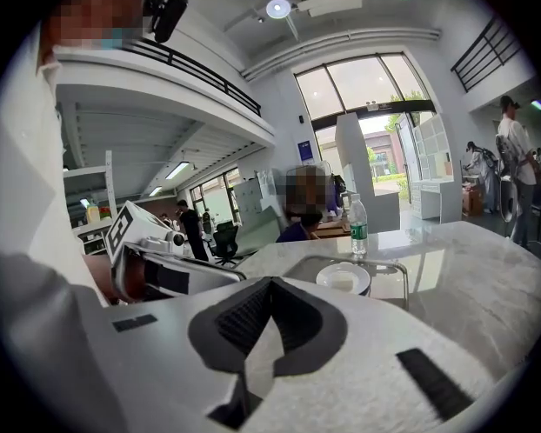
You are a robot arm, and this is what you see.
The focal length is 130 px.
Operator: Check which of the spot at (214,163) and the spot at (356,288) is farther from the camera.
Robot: spot at (214,163)
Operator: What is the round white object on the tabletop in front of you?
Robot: A plate
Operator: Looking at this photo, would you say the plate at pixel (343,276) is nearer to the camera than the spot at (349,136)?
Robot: yes
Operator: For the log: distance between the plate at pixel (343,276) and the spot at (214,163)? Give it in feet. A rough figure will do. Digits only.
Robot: 16
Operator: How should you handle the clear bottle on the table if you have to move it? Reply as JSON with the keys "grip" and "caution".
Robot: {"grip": "Close gently around the middle of the bottle and keep it upright", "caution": "Don't squeeze hard, as the thin plastic could buckle"}
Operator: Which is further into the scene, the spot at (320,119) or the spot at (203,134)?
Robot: spot at (320,119)
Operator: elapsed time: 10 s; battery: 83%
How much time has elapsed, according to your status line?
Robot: 10 s
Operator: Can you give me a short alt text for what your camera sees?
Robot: A wide-angle view past a dark gripper to a glossy table in a bright, high-ceilinged room with people in it.
